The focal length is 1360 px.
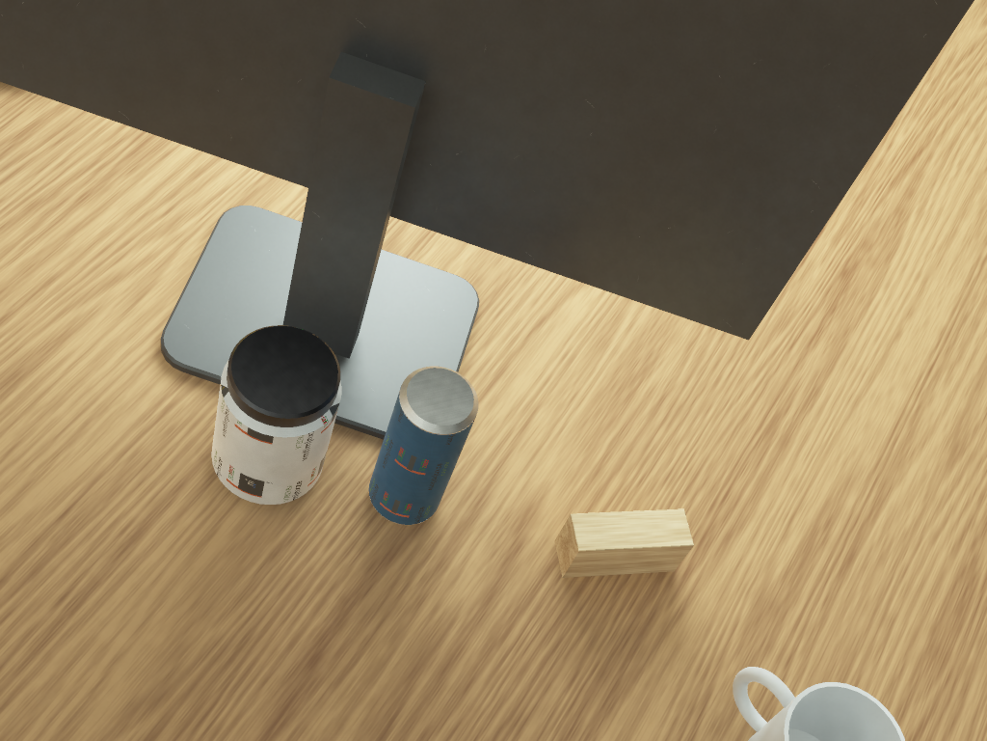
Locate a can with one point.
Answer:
(422, 444)

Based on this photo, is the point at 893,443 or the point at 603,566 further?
the point at 893,443

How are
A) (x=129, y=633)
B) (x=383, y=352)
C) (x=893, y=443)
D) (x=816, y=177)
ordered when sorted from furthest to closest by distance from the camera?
1. (x=893, y=443)
2. (x=383, y=352)
3. (x=129, y=633)
4. (x=816, y=177)

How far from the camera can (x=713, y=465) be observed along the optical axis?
1079mm

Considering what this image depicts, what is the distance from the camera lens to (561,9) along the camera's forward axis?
0.779 m

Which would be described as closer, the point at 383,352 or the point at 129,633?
the point at 129,633

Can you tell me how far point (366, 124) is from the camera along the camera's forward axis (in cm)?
84.8

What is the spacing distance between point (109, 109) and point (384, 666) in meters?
0.421

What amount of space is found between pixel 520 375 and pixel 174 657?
351 millimetres

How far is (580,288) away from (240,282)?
285 millimetres

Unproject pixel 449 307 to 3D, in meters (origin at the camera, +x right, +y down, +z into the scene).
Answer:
(-0.035, -0.051, 1.093)

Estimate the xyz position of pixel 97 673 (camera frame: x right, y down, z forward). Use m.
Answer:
(-0.253, 0.194, 0.872)

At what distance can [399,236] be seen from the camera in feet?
3.726

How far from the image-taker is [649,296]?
37.38 inches

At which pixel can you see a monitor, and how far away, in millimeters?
(489, 150), 877 millimeters

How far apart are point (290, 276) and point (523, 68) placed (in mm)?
329

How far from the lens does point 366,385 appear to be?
1.033 m

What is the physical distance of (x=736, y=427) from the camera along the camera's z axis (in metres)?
1.106

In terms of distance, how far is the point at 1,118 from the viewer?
1107mm
